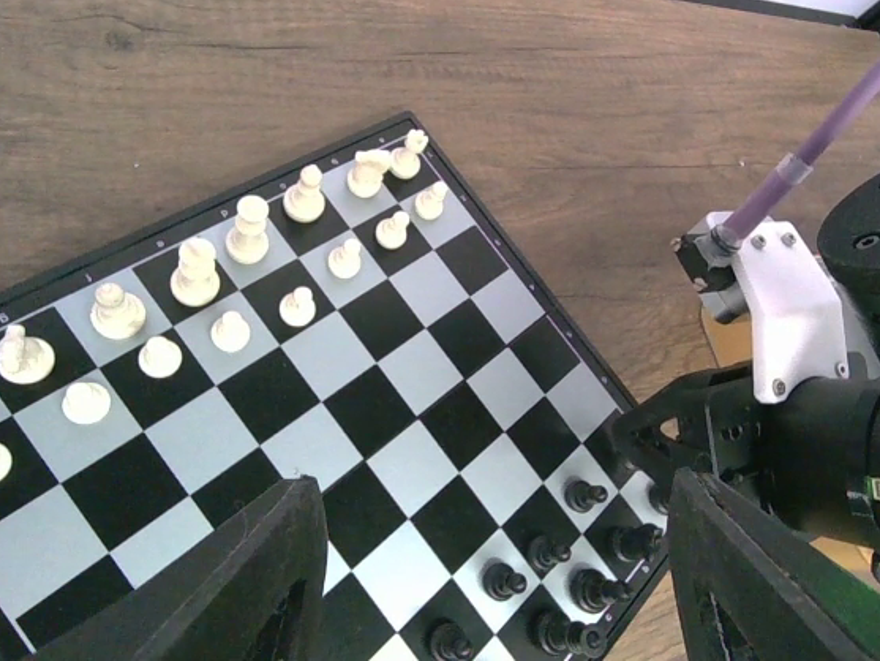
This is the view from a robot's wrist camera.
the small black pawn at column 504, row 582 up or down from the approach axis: down
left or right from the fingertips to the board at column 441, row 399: left
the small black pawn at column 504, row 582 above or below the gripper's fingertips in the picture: below
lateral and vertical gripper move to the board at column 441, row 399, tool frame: left 2.7 cm; down 10.5 cm
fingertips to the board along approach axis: 17.9 cm
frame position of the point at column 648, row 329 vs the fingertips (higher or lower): higher
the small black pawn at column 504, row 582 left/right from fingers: right 0.4 cm
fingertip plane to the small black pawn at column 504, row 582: 12.0 cm
